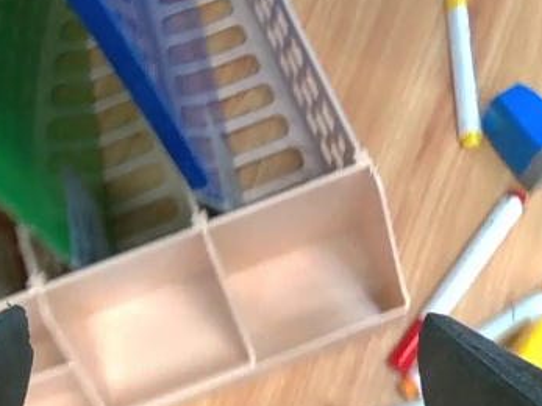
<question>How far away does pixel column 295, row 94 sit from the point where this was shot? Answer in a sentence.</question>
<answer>Pixel column 295, row 94 sits 40.5 cm from the camera.</answer>
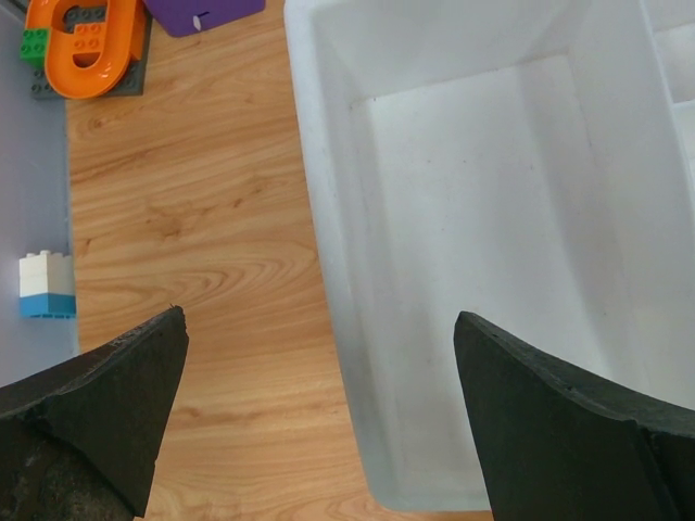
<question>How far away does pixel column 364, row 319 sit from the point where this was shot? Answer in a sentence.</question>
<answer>Pixel column 364, row 319 sits 14.5 cm from the camera.</answer>
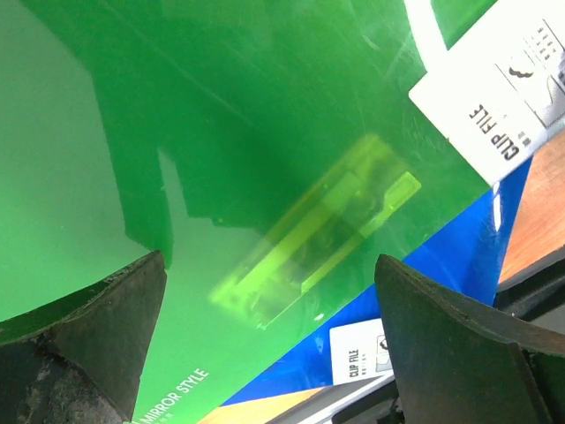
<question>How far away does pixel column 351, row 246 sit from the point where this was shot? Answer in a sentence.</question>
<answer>Pixel column 351, row 246 sits 15.9 cm from the camera.</answer>
